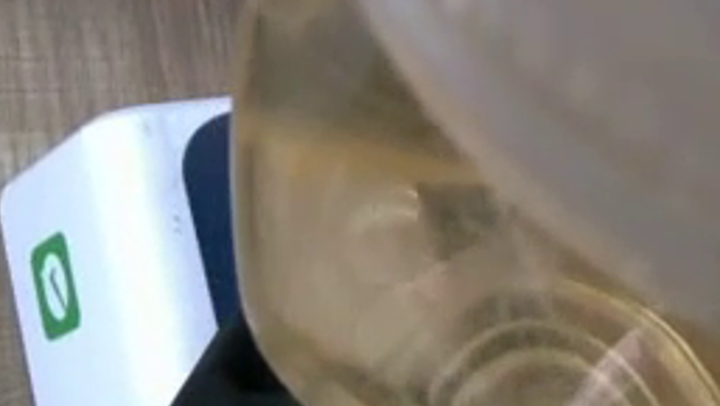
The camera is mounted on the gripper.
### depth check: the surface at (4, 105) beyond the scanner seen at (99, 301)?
yes

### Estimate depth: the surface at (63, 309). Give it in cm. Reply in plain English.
The estimated depth of the surface at (63, 309) from the camera is 17.7 centimetres.

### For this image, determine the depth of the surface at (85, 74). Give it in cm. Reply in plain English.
Looking through the camera, the surface at (85, 74) is about 22.0 centimetres away.

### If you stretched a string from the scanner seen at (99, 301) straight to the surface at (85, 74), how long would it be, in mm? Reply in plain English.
The distance of the scanner seen at (99, 301) from the surface at (85, 74) is about 72 millimetres.

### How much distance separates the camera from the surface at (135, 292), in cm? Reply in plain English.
From the viewpoint of this photo, the surface at (135, 292) is 16.1 centimetres away.

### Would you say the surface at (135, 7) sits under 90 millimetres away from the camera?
no

